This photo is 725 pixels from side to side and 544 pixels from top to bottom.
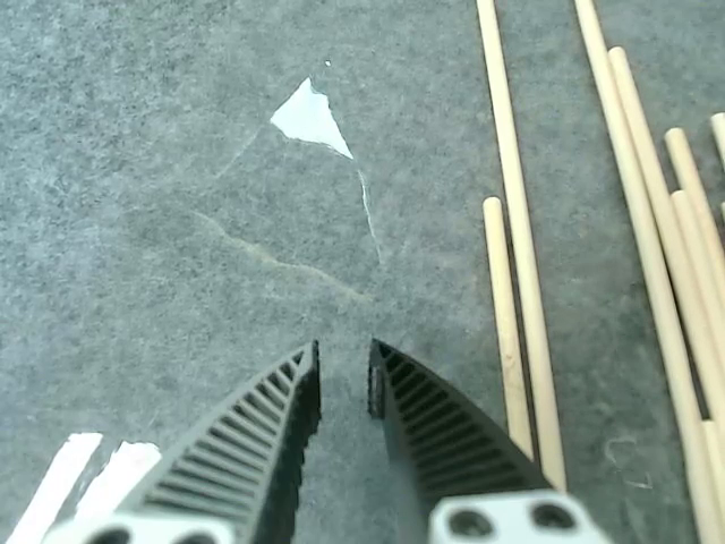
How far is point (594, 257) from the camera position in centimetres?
15.5

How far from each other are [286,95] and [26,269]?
0.100 metres

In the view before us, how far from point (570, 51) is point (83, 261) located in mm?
174

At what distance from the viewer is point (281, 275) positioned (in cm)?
15.8

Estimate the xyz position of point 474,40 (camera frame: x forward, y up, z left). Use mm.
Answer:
(178, 81, -39)

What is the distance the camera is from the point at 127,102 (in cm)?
17.6

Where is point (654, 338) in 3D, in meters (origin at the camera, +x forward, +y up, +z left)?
(0.148, -0.019, -0.084)

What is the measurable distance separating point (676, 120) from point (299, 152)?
0.123 m

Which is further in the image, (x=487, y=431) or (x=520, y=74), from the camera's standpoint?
(x=520, y=74)

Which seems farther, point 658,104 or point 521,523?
point 658,104

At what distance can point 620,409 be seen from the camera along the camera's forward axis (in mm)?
143

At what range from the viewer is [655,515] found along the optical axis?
13.6cm

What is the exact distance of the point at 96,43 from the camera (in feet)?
0.601

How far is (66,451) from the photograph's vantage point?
14.5 cm

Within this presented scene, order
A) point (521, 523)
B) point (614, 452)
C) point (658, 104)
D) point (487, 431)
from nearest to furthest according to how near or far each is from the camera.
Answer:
point (521, 523)
point (487, 431)
point (614, 452)
point (658, 104)

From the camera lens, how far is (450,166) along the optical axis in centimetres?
16.5

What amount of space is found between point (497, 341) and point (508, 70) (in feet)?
0.303

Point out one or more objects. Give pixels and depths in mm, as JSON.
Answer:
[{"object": "white scrap", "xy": [307, 117], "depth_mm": 172}]
